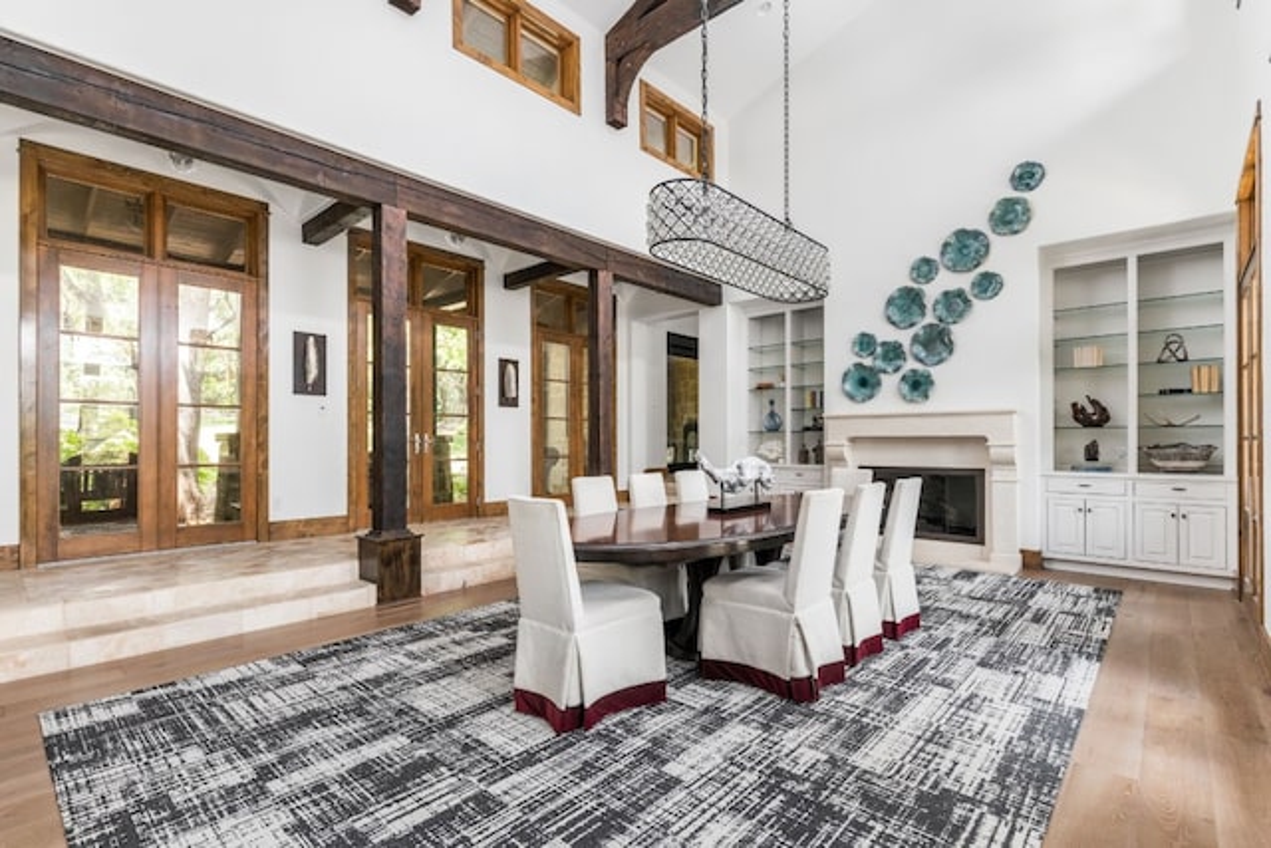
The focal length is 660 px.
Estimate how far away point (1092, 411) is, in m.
5.520
